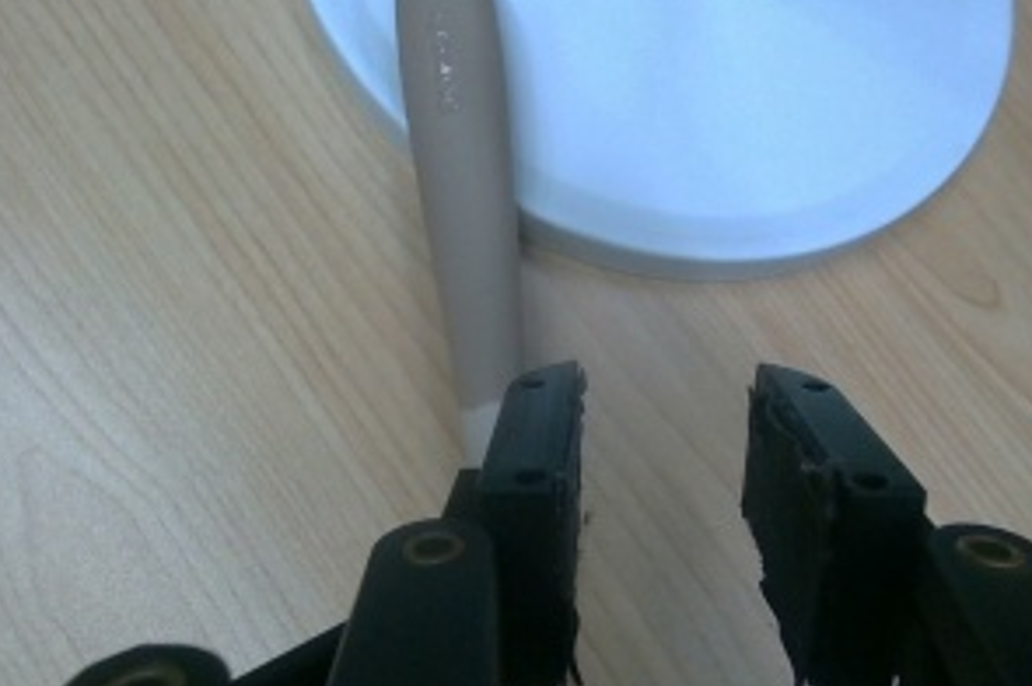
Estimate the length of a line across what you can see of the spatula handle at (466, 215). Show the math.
Physical size ≈ 2.1 cm
Opposite edges: (423, 222), (517, 209)
Size in the image = √((517 - 423)² + (222 - 209)²) = 95 px
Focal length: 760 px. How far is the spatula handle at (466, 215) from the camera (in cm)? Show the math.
Distance from the camera = focal length · physical size / size in the image = 760 · 2.1 / 95 = 16.8 cm
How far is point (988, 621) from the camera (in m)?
0.061
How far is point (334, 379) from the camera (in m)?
0.174
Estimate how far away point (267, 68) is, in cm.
18.8
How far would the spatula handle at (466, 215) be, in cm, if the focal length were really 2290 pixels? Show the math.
Distance from the camera = focal length · physical size / size in the image = 2290 · 2.1 / 95 = 50.6 cm
